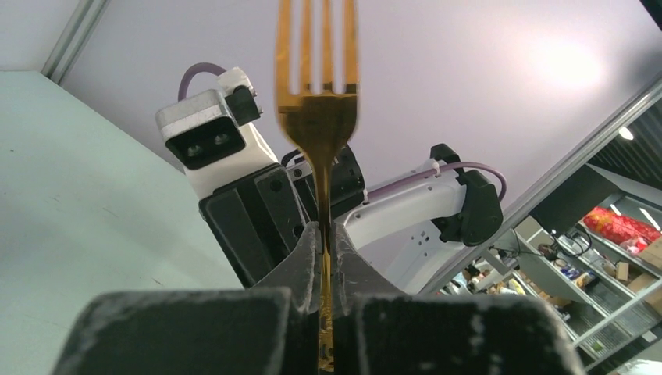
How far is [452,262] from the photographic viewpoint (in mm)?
786

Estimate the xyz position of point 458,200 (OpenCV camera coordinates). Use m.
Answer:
(0.149, 0.014, 0.396)

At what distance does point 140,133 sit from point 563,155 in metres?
1.013

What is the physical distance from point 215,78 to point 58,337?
55.9 cm

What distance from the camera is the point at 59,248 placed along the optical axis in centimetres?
42.2

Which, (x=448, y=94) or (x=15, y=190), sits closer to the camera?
(x=15, y=190)

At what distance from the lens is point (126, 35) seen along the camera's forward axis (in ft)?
2.298

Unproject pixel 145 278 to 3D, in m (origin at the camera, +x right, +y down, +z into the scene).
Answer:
(-0.268, 0.128, 0.477)

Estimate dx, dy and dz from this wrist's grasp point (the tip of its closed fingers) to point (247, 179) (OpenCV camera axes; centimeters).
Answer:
(-5.3, -2.4, 6.6)

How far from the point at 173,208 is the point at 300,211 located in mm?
506

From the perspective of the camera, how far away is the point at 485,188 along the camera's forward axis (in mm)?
382

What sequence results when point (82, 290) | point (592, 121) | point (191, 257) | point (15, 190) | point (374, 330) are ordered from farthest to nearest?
point (592, 121)
point (191, 257)
point (15, 190)
point (82, 290)
point (374, 330)

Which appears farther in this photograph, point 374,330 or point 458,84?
point 458,84

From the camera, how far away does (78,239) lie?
45.0 cm

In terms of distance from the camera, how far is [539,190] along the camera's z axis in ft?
2.680

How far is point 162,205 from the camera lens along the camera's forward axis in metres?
0.623

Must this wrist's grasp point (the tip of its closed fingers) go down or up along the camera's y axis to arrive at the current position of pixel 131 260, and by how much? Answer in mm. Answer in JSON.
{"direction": "down", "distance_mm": 86}

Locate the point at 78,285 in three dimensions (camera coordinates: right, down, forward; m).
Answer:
(-0.309, 0.117, 0.404)

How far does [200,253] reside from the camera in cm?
59.5

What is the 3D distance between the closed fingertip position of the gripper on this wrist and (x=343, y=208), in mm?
190

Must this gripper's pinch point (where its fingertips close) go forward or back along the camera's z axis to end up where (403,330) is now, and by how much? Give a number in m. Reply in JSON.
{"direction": "back", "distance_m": 0.118}

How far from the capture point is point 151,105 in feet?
2.475

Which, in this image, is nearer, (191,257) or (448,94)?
(191,257)

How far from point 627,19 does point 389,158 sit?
1.885 ft

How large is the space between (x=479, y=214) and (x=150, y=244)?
489mm

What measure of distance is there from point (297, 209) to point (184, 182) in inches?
23.57

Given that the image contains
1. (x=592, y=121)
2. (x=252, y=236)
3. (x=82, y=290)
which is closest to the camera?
(x=252, y=236)
